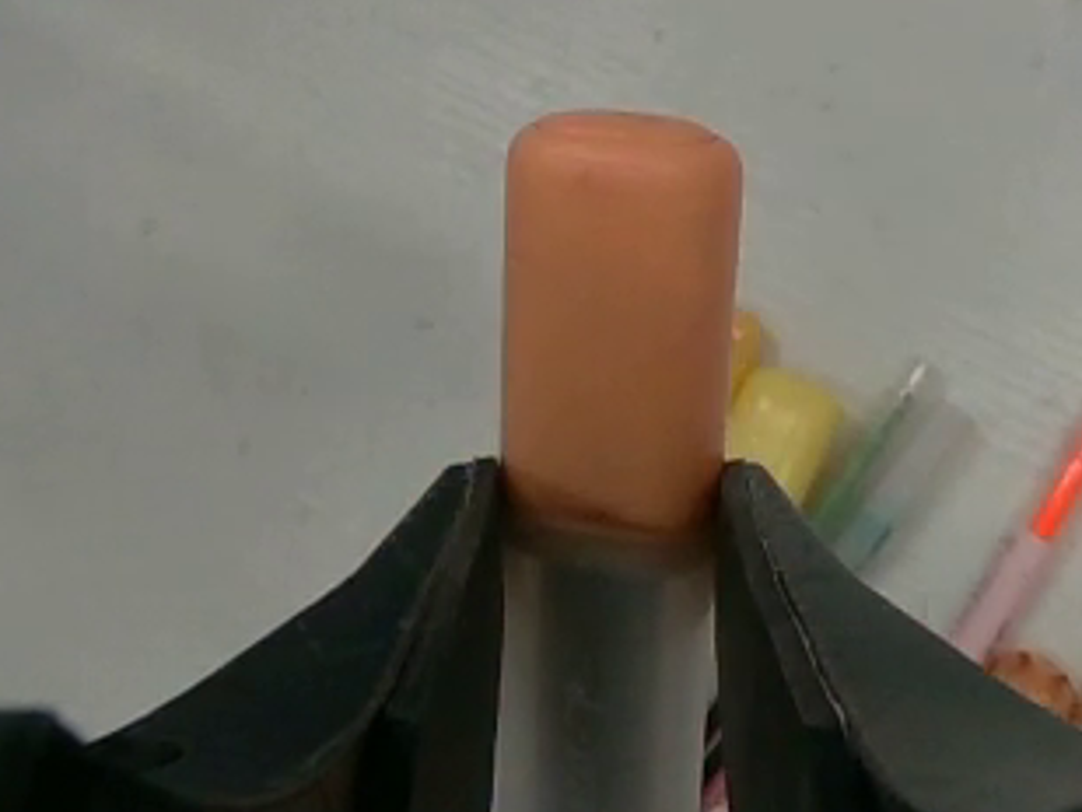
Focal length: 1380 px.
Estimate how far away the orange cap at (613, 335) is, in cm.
13.5
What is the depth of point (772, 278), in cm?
32.8
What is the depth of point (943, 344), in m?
0.316
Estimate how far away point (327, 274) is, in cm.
35.6
